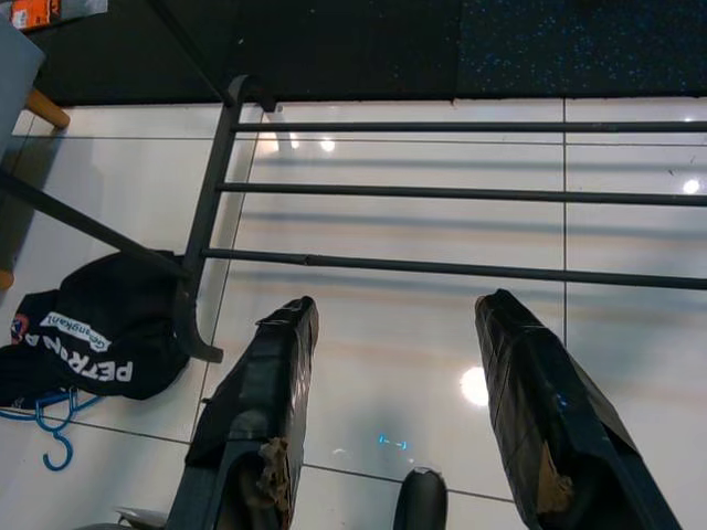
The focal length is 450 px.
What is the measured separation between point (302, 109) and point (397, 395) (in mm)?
547

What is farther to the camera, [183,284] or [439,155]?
[439,155]

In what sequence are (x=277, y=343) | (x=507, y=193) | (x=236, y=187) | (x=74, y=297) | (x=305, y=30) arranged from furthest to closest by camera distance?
(x=305, y=30) > (x=74, y=297) > (x=236, y=187) > (x=507, y=193) > (x=277, y=343)

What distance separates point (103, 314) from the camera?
2.442 feet

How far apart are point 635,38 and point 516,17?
0.20 m

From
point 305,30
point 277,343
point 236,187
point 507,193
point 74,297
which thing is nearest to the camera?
point 277,343

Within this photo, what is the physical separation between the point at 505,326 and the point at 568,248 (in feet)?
2.16

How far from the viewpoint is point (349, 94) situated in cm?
81.9

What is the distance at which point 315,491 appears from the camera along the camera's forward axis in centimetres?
65.3

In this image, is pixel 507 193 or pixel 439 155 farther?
pixel 439 155

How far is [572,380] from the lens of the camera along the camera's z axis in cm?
7.0

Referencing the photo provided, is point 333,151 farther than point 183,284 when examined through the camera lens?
Yes

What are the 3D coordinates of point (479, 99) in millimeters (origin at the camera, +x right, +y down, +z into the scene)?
(226, -284, 770)

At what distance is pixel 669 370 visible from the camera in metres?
0.60

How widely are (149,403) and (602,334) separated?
2.365ft

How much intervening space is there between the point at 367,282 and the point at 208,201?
0.28m

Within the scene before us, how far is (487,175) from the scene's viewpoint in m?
0.73

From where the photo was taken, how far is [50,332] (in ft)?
2.46

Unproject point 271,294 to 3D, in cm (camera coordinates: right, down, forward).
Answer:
(-13.5, 5.5, 75.0)

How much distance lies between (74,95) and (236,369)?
1.11 metres

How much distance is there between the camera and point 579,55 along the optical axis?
73.8 centimetres

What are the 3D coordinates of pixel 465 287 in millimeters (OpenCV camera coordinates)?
(178, 40, 686)

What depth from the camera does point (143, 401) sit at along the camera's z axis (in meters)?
0.74
